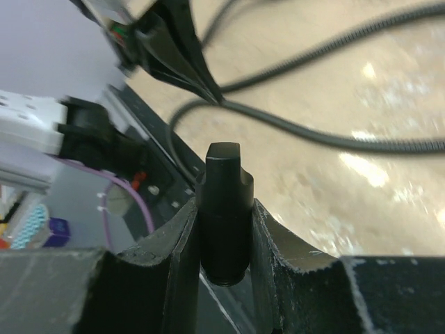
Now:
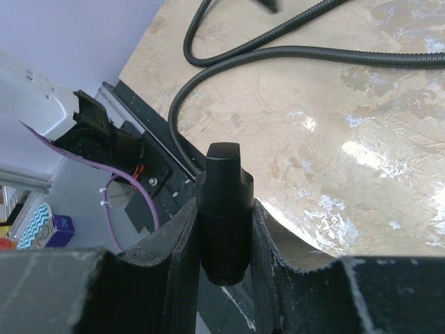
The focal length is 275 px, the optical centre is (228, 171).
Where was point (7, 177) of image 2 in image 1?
[6, 177]
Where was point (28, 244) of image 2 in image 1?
[23, 246]
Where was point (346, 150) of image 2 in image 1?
[357, 170]
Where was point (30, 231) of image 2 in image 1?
[26, 233]
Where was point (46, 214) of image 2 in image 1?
[43, 216]
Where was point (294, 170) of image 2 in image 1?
[301, 186]
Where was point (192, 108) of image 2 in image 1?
[198, 117]
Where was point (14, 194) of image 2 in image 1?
[12, 193]
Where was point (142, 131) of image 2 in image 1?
[145, 137]
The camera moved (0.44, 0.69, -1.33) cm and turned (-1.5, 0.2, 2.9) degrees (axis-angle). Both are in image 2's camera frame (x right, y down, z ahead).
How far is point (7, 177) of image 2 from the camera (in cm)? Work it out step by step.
Match in image 1: (6, 177)
Lens distortion: small
Corrected for the turn = (6, 177) rotated by (1.5, -0.2, -2.9) degrees = (5, 181)
Shift in y = 181 - 177 = 4 px, too small to triangulate
Estimated depth ≈ 62.4 cm
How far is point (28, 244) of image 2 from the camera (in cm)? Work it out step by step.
Match in image 1: (23, 246)
Lens distortion: small
Corrected for the turn = (23, 246) rotated by (1.5, -0.2, -2.9) degrees = (27, 249)
Shift in y = 249 - 244 = 5 px, too small to triangulate
Estimated depth ≈ 61.5 cm
